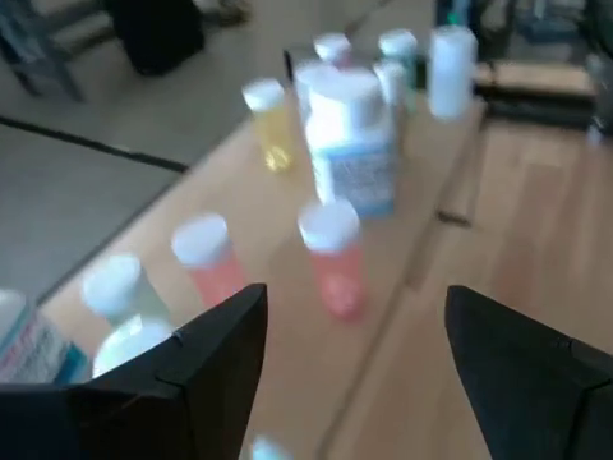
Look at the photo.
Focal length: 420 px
Prompt: Should the gripper move right or left so that it ends up closer to the pink bottle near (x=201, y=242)? Return JSON.
Response: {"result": "left"}

Prompt: So if the white cap near (x=328, y=219) were to go to where the pink bottle near (x=201, y=242) is, what's that move in the camera's left/right, up/down and forward/back? Report lengths in centimetres. Use signs: + is right and down and forward. Return JSON.
Response: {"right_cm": -5.7, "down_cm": 1.0, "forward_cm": 0.4}

